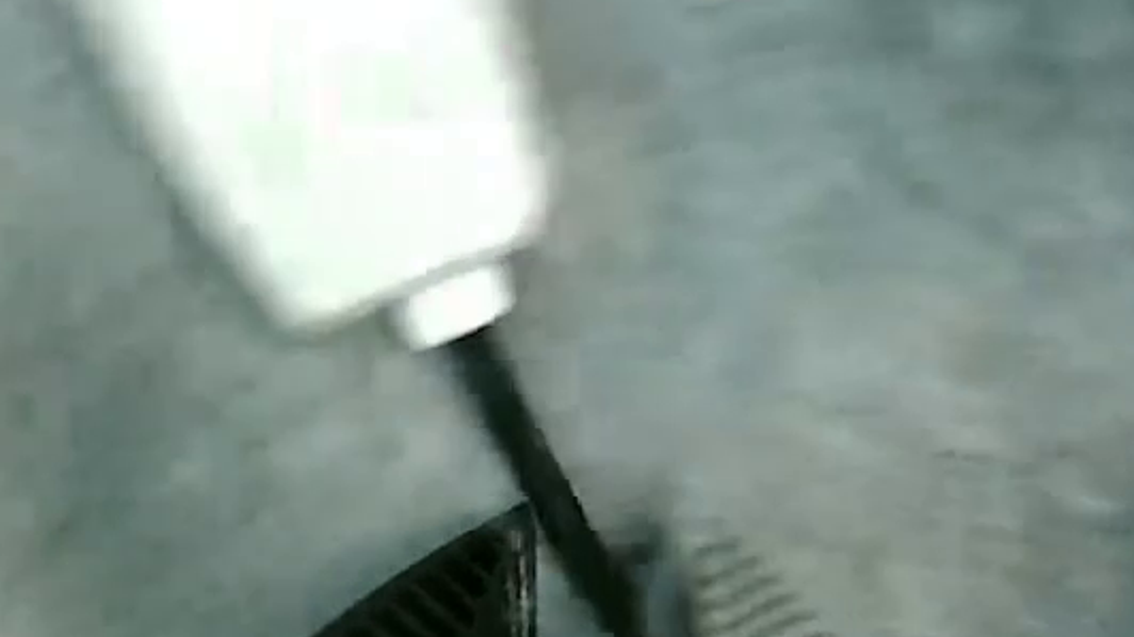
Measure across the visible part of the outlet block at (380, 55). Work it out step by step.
Actual size ≈ 4.0 cm
Edge pixels: (148, 143), (505, 9)
Size in pixels = √((505 − 148)² + (143 − 9)²) = 381 px
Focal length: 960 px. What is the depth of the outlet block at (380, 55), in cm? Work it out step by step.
Distance = focal length × actual size ÷ size in pixels = 960 × 4.0 ÷ 381 = 10.1 cm
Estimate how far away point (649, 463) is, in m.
0.108
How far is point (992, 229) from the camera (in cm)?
9.5
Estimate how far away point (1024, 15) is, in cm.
8.8
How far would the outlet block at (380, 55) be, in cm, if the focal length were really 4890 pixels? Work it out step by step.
Distance = focal length × actual size ÷ size in pixels = 4890 × 4.0 ÷ 381 = 51.3 cm
